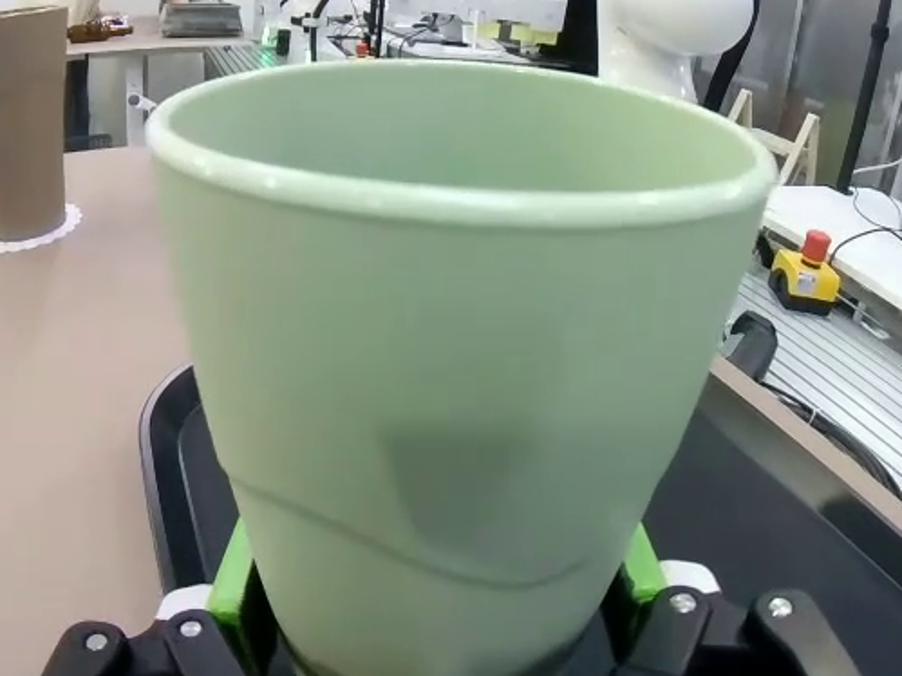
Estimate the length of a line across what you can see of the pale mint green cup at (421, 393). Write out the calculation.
True size ≈ 5.9 cm
Edges: (209, 417), (709, 361)
Size in the image = √((709 − 209)² + (417 − 361)²) = 503 px
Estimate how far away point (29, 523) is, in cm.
19.5
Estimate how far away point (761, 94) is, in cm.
277.3
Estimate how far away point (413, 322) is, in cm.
5.6
